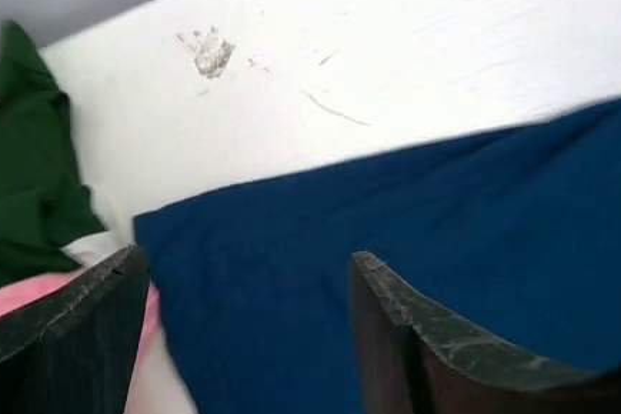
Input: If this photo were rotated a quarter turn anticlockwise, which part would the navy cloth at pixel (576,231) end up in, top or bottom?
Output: top
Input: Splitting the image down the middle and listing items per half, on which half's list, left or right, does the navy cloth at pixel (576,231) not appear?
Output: left
